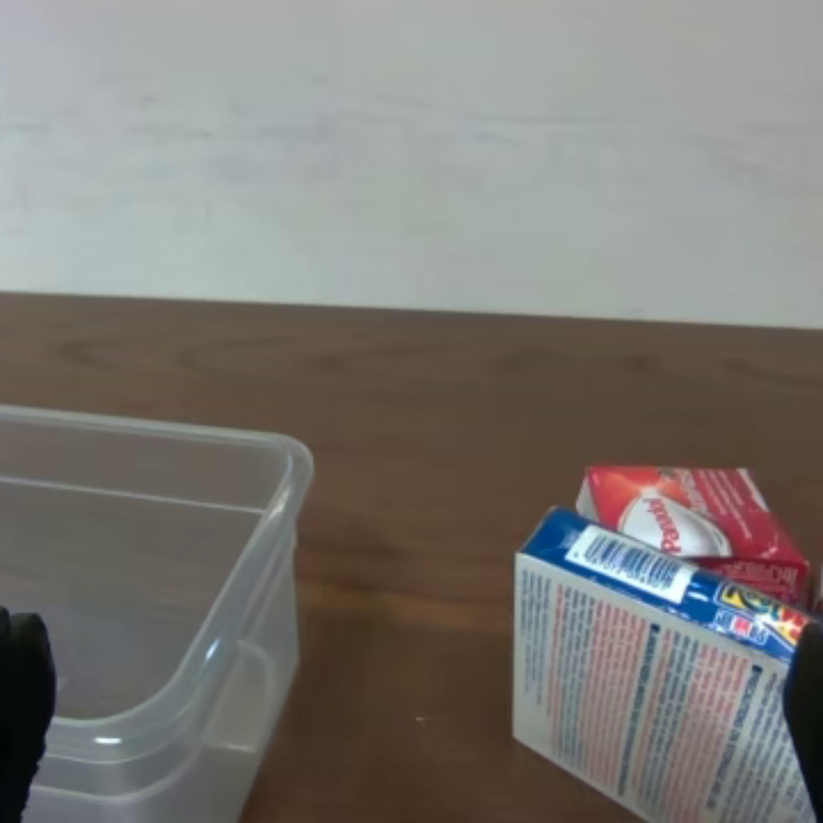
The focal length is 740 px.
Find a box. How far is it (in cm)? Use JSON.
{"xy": [691, 510], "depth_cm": 33.4}
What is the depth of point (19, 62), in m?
0.553
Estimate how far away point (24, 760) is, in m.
0.089
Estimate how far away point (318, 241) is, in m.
0.588
